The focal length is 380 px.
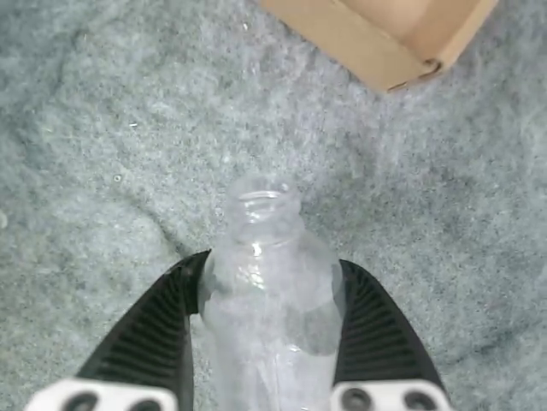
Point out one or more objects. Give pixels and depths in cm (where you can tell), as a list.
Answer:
- clear bottle [261, 210]
- cardboard box [385, 38]: 11.5 cm

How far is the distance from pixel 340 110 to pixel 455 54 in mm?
62

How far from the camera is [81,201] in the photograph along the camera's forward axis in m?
0.168

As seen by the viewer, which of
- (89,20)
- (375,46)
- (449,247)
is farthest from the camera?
(449,247)

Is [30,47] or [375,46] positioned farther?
[30,47]

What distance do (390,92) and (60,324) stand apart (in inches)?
7.14

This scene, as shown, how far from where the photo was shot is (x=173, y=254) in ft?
0.570

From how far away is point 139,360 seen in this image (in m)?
0.085

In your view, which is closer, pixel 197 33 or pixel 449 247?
pixel 197 33

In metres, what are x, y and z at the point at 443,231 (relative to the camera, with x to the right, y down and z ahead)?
(0.075, 0.012, 0.180)

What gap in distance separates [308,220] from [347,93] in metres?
0.058

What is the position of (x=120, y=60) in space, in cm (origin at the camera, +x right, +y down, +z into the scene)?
(-6.7, -6.0, 16.0)

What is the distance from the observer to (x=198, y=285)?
120 mm

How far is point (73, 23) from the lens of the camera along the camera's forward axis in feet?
0.515

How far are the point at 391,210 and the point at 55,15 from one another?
0.537 feet

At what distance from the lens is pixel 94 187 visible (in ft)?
0.550

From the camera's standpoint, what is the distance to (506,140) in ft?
0.569

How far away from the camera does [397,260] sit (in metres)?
0.182
